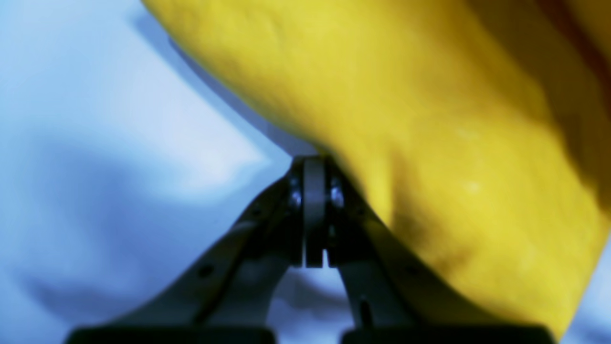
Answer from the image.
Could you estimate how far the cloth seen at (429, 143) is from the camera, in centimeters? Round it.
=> 10
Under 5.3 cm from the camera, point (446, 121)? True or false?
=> false
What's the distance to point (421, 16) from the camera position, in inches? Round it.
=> 4
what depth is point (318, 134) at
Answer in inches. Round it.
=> 4
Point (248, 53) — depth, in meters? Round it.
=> 0.10
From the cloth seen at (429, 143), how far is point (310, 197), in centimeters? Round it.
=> 5
